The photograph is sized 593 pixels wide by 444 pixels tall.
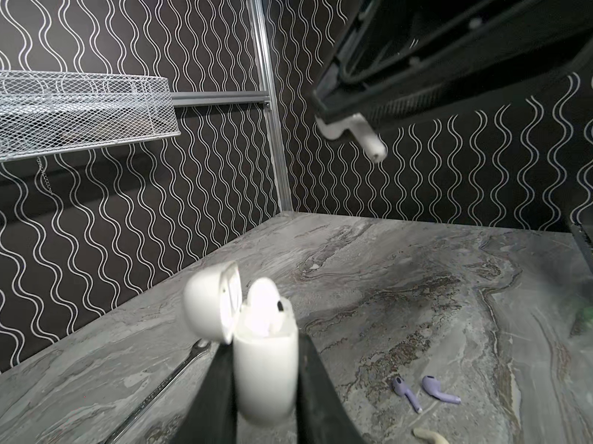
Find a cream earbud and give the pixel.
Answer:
(427,436)

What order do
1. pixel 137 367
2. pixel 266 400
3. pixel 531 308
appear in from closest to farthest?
pixel 266 400 → pixel 137 367 → pixel 531 308

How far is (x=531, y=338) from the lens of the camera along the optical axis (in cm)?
33.8

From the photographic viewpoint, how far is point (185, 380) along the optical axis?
0.328 metres

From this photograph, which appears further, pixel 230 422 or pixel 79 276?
pixel 79 276

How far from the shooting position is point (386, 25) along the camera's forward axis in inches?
3.70

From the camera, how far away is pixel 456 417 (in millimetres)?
268

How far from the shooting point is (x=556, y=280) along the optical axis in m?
0.427

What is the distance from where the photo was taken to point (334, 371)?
32.2 cm

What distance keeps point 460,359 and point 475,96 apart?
1.056ft

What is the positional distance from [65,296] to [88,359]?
0.544 feet

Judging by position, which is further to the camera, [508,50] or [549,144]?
[549,144]

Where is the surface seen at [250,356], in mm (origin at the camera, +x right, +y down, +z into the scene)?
(-13, 35, 71)

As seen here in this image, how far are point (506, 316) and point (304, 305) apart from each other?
10.80 inches

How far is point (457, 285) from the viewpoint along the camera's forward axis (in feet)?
1.451

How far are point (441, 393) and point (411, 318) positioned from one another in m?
0.108

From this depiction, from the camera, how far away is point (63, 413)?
298 mm

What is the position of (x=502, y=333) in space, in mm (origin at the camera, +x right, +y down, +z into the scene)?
(251, 128, 348)
